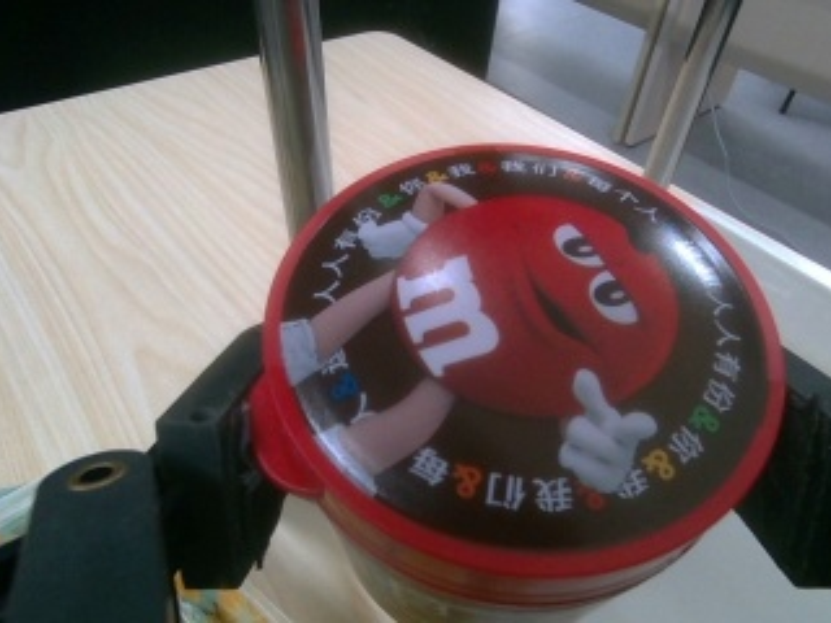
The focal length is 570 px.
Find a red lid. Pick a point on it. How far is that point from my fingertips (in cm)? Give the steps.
Where the fingertips would meet: pixel (487, 344), depth: about 11.2 cm
Red lid: pixel (518, 395), depth: about 6.8 cm
Ahead = object depth - fingertip depth = 6.8 - 11.2 = -4.4 cm
Right of the fingertips: about 0.0 cm
Down from the fingertips: about 0.4 cm
Total distance = sqrt(ahead^2 + right^2 + down^2) = sqrt((-4.4)^2 + 0.0^2 + 0.4^2) = 4.4 cm
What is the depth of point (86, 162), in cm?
38.1
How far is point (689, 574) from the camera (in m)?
0.208
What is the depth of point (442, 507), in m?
0.061
